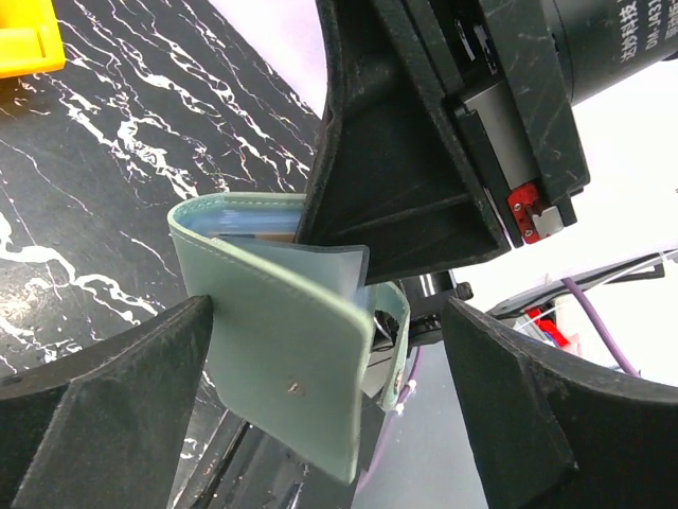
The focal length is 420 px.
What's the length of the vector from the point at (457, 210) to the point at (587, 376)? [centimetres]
6.0 centimetres.
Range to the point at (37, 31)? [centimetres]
29.4 centimetres.
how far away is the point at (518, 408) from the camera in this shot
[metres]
0.090 metres.
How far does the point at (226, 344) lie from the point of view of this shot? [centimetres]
15.2 centimetres.
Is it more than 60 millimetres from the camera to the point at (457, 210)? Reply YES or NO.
YES.
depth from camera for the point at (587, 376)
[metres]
0.078 metres.
